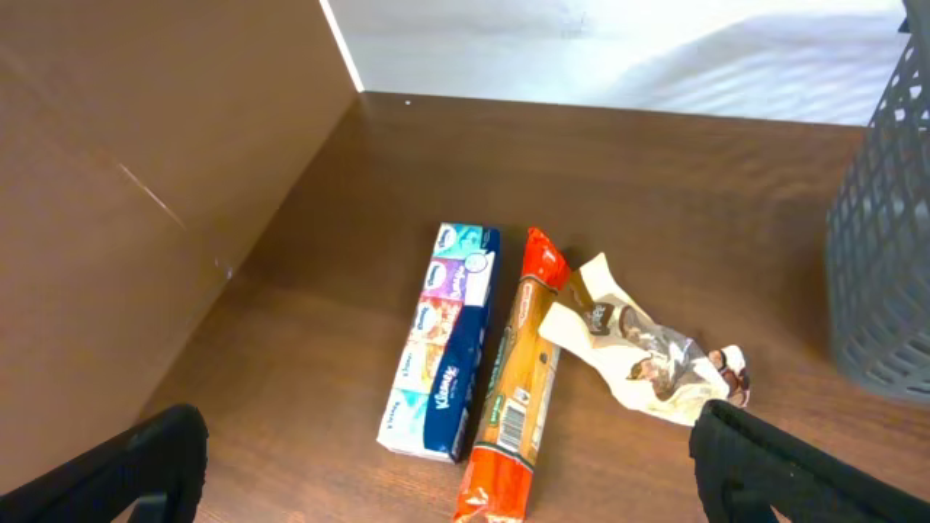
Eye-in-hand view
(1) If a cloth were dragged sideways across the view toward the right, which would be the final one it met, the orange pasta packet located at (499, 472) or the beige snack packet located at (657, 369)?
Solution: The beige snack packet.
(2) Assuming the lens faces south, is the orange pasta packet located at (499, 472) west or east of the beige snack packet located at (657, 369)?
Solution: East.
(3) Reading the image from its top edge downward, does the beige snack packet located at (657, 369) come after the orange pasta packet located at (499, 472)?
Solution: No.
